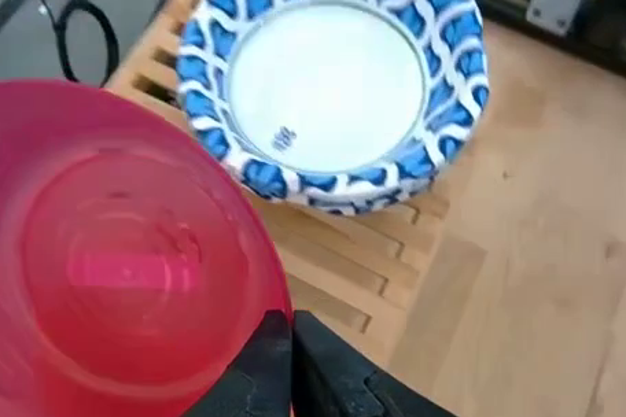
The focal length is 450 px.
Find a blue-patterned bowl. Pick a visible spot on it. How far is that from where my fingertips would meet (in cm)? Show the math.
Where the fingertips would meet: at (297, 328), depth ≈ 11.0 cm
Blue-patterned bowl: at (337, 130), depth ≈ 28.0 cm
Forward = object depth − fingertip depth = 28.0 − 11.0 = 17.0 cm
Right of the fingertips ≈ 4.1 cm
Down from the fingertips ≈ -9.5 cm
Total distance = √(forward² + right² + down²) = √(17.0² + 4.1² + (-9.5)²) = 19.9 cm
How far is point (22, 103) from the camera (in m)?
0.125
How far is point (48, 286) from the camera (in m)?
0.148
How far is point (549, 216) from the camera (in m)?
0.473
